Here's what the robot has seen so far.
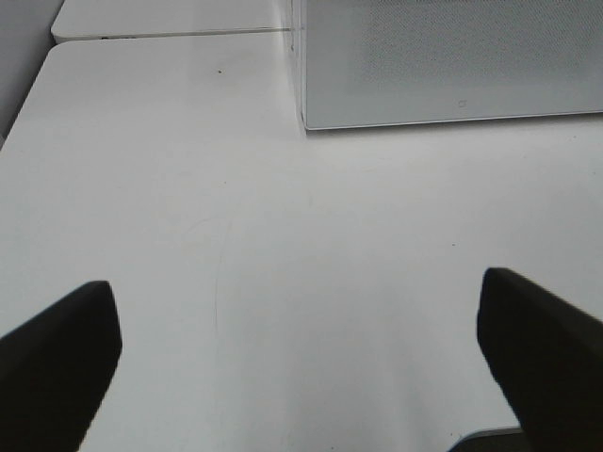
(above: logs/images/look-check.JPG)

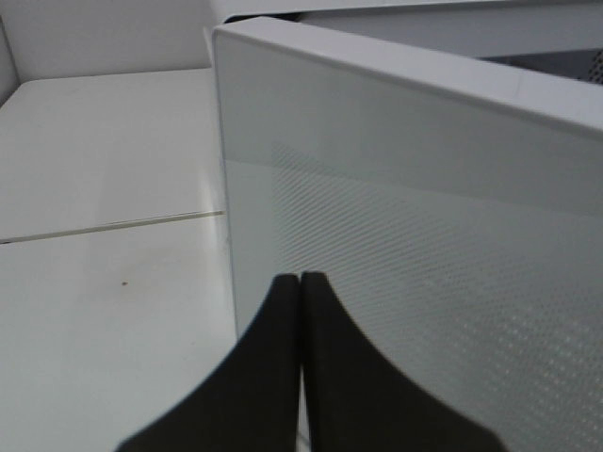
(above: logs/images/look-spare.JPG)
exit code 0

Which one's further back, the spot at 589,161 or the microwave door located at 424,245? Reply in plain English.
The microwave door located at 424,245, by depth.

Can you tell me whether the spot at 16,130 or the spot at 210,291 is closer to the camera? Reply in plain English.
Looks like the spot at 210,291.

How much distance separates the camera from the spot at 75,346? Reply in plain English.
15.5 inches or so.

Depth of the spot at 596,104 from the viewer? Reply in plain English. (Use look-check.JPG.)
About 21.7 inches from the camera.

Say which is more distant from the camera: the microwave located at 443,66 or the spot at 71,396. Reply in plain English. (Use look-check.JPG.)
The microwave located at 443,66 is further away.

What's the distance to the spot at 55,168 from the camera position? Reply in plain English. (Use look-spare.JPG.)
Its depth is about 26.9 inches.

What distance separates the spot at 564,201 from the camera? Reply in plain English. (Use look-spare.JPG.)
5.2 inches.

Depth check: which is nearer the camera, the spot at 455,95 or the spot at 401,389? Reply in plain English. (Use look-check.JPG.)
The spot at 401,389 is closest.

